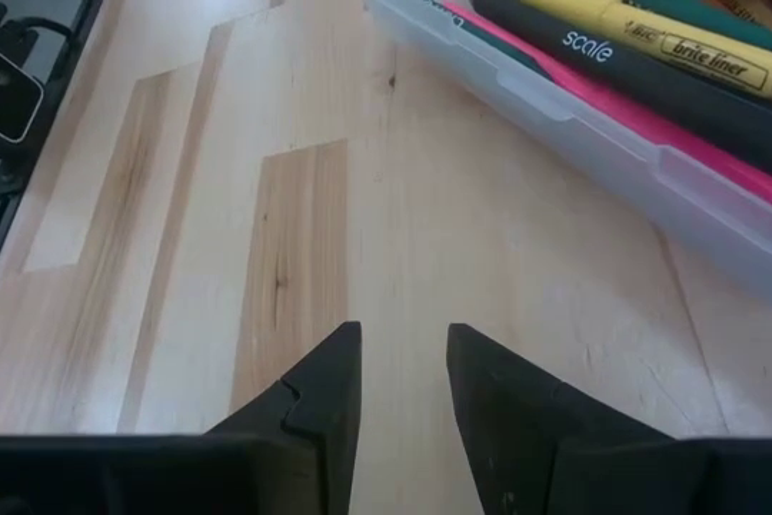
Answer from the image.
Self-check: in my camera frame, up or down to aim at the yellow highlighter at pixel (765, 73)? Answer in a sentence.
That's a move up.
The yellow highlighter at pixel (765, 73): left or right of the hand? Tell me briefly.
Right, that's it.
Estimate the distance between the camera and the yellow highlighter at pixel (765, 73). Answer in a sentence.
The depth is 107mm.
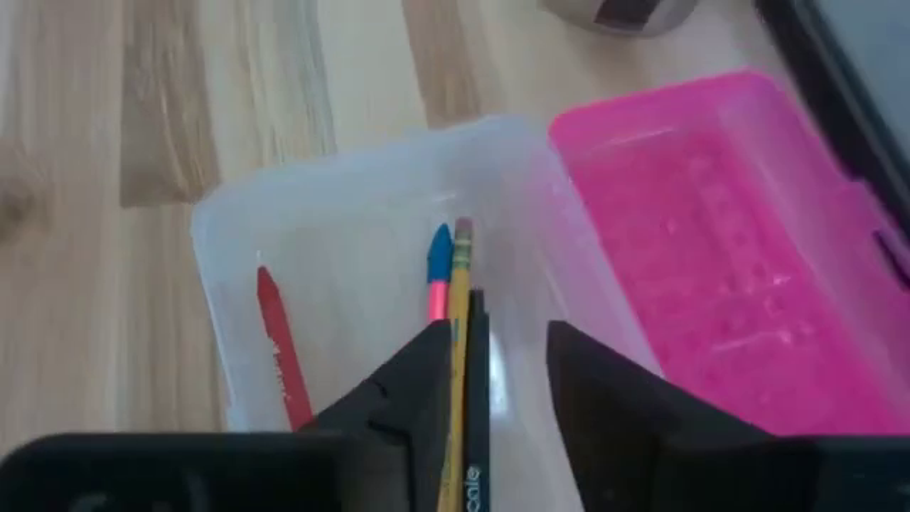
Estimate the distance between the camera and the yellow pencil. Answer in a sentence.
The depth is 179mm.
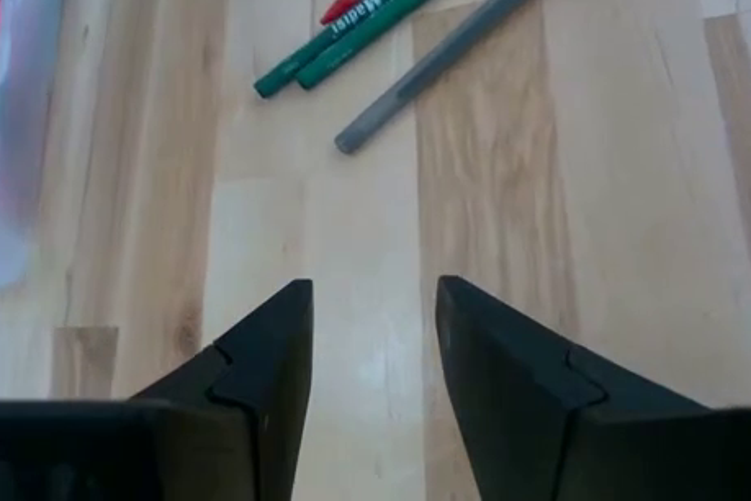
Estimate the distance between the camera and the grey pen. Answer in a sentence.
The depth is 194mm.
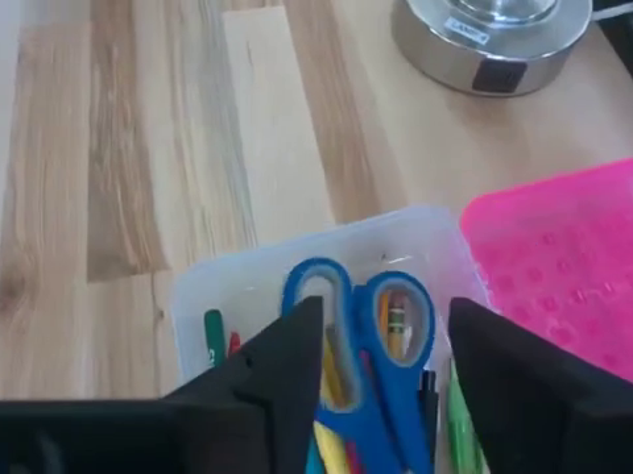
Estimate the distance between the camera and the scissors. Answer in a sentence.
The depth is 173mm.
